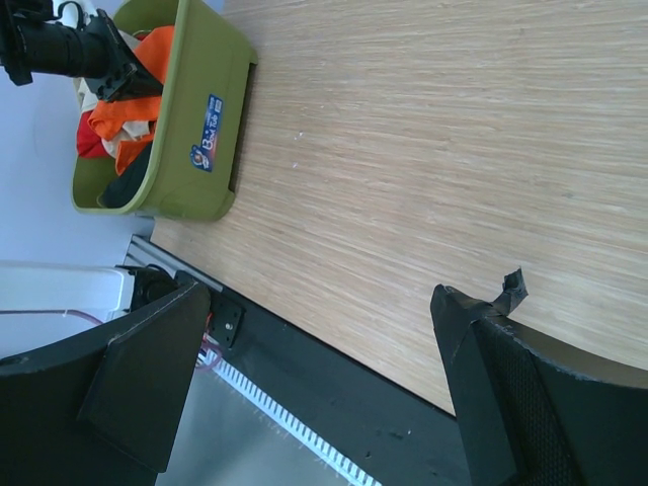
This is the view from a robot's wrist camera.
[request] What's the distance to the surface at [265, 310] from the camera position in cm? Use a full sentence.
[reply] The surface at [265, 310] appears at a camera distance of 59.4 centimeters.
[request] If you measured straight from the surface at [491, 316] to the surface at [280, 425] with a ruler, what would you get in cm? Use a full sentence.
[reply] The real-world distance between the surface at [491, 316] and the surface at [280, 425] is approximately 49.8 centimeters.
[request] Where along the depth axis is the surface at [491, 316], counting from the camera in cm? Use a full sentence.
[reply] From where the picture was taken, the surface at [491, 316] is about 10.9 centimeters away.
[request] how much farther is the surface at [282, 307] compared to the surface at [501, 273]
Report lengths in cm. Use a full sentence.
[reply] Relative to the surface at [501, 273], the surface at [282, 307] is further back by 17.2 centimeters.
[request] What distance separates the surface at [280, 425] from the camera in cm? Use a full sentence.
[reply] The distance between the lens and the surface at [280, 425] is 53.7 centimeters.
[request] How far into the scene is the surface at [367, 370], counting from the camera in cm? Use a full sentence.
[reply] The camera is separated from the surface at [367, 370] by 47.6 centimeters.
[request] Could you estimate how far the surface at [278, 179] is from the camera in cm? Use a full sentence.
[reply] The depth of the surface at [278, 179] is 62.0 centimeters.
